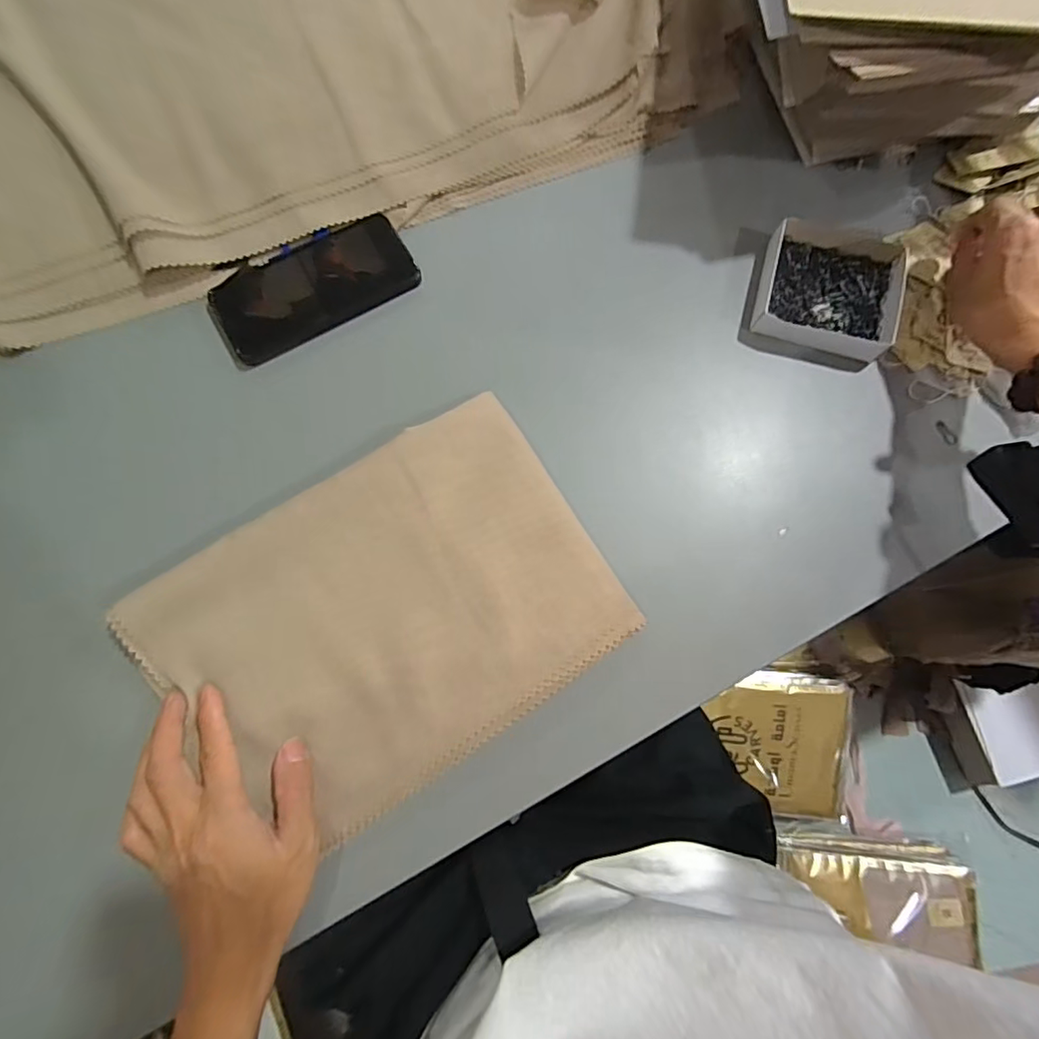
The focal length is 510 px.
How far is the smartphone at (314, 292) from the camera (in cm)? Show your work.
Edge pixels: (219, 332), (403, 242)
True size parallel to the image plane ≈ 17.3 cm
Apparent size = √((403 - 219)² + (332 - 242)²) = 205 px
Distance from the camera = focal length × true size / apparent size = 510 × 17.3 / 205 = 43.0 cm
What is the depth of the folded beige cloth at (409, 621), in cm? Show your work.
Edge pixels: (154, 690), (529, 441)
True size parallel to the image plane ≈ 31.4 cm
Apparent size = √((529 - 154)² + (690 - 441)²) = 450 px
Distance from the camera = focal length × true size / apparent size = 510 × 31.4 / 450 = 35.6 cm
